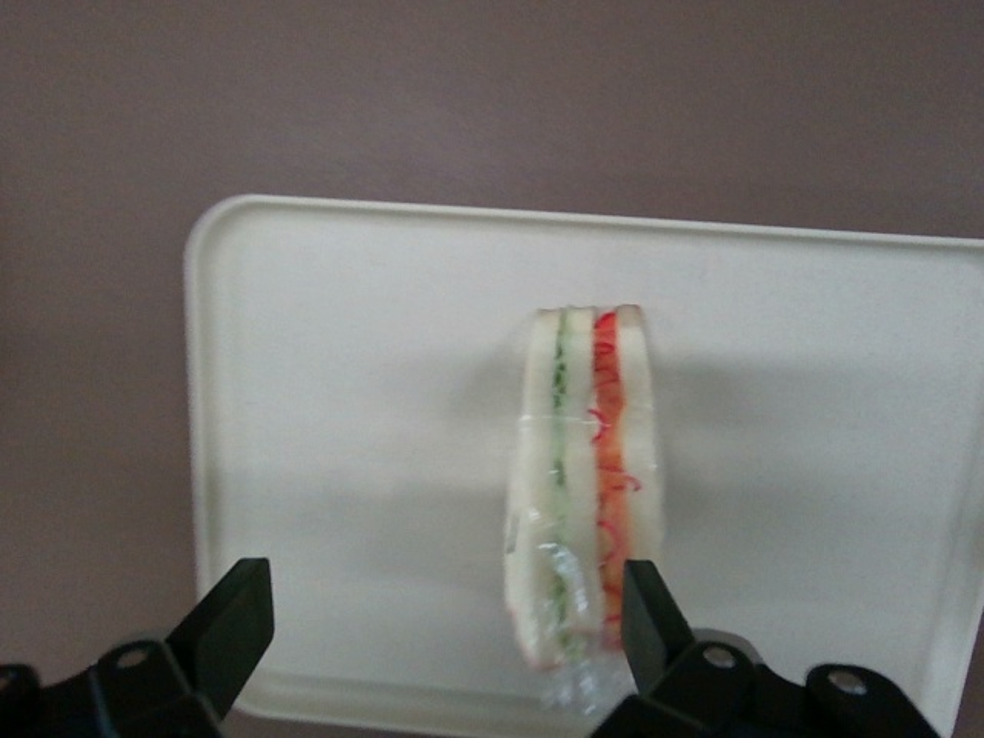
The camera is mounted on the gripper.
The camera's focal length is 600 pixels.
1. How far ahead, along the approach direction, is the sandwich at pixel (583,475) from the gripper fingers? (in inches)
Measured along the approach axis, the fingertips are short of the sandwich at pixel (583,475) by 2.0 in.
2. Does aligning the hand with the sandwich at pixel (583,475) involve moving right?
yep
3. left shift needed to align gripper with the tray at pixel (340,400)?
yep
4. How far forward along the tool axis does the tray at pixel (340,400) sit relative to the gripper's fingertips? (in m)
The tray at pixel (340,400) lies ahead of the gripper tips, along the gripper axis, by 0.133 m.
